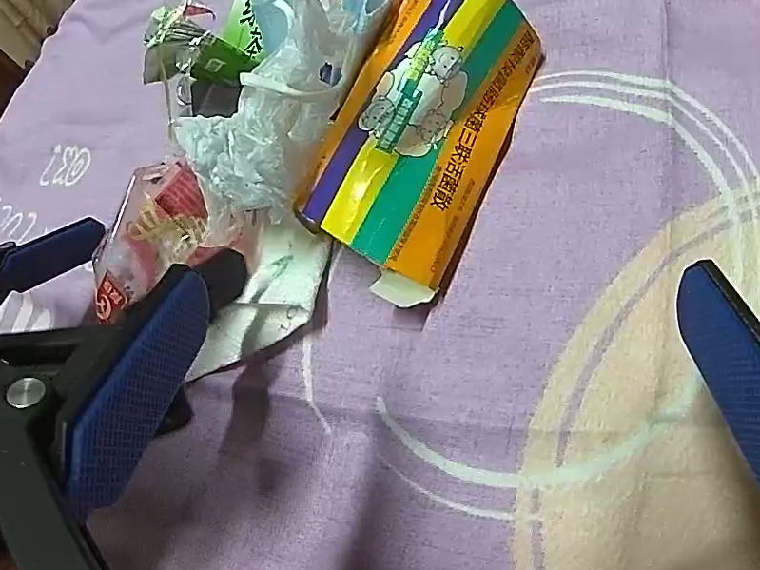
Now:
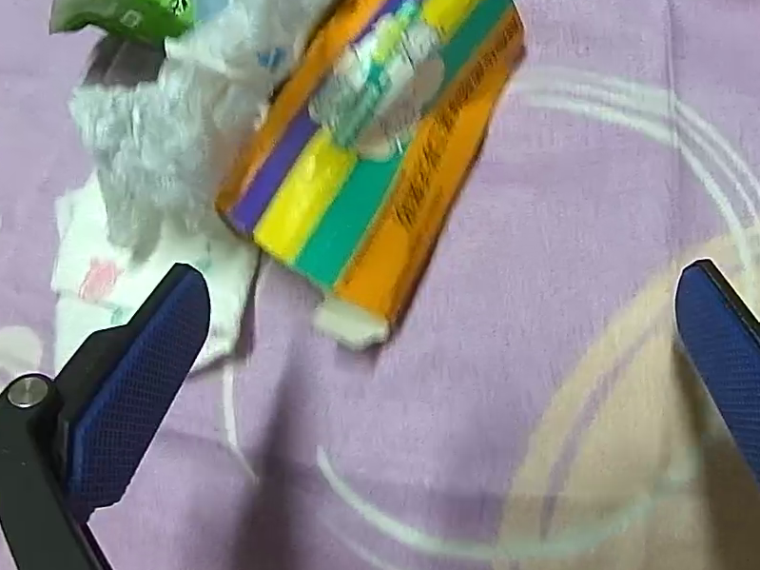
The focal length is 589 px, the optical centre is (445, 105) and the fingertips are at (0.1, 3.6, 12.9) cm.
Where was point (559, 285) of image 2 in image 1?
[571, 251]
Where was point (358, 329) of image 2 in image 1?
[409, 297]
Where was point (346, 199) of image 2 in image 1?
[391, 192]
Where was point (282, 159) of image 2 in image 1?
[341, 163]
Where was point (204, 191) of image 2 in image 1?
[283, 192]
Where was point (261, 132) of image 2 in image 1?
[325, 142]
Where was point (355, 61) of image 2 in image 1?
[392, 80]
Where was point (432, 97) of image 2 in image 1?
[459, 104]
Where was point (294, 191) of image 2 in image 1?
[350, 189]
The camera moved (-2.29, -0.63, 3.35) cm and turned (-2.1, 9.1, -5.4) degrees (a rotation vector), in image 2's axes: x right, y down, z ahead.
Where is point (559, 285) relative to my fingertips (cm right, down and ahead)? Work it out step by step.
Match in image 1: (571, 251)
Lens distortion: small
With the camera's turn undone = (571, 251) rotated by (2.1, -9.1, 5.4) degrees = (462, 232)
Disparity in x = 462 − 559 = -97 px
Pixels from centre = 462 − 445 = 17 px
Depth = (focal length × move right − pixels from centre × move ahead) ÷ disparity = (589 × (-2.29) − 17 × 3.35) ÷ (-97) = (-1348.81 − 56.95) ÷ (-97) = -1405.76 ÷ (-97) = 14.5 cm
Right of the camera ≈ 3.0 cm
Down from the camera ≈ 4.7 cm
Offset = (right, down, depth) − fingertips = (3.0, 4.7, 14.5) − (0.1, 3.6, 12.9) = (2.9, 1.1, 1.6) cm
Would closing now pinch that exact spot? maybe
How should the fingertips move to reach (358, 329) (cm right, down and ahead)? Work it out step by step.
Match in image 1: (409, 297)
Lens distortion: small
With the camera's turn undone = (409, 297) rotated by (2.1, -9.1, 5.4) degrees = (297, 269)
Disparity in x = 297 − 358 = -61 px
Pixels from centre = 297 − 445 = -148 px
Depth = (focal length × move right − pixels from centre × move ahead) ÷ disparity = (589 × (-2.29) − (-148) × 3.35) ÷ (-61) = (-1348.81 − (-495.8)) ÷ (-61) = -853.01 ÷ (-61) = 14.0 cm
Right of the camera ≈ -2.2 cm
Down from the camera ≈ 5.7 cm
Offset = (right, down, depth) − fingertips = (-2.2, 5.7, 14.0) − (0.1, 3.6, 12.9) = (-2.3, 2.1, 1.1) cm
Would closing now pinch that exact spot? no
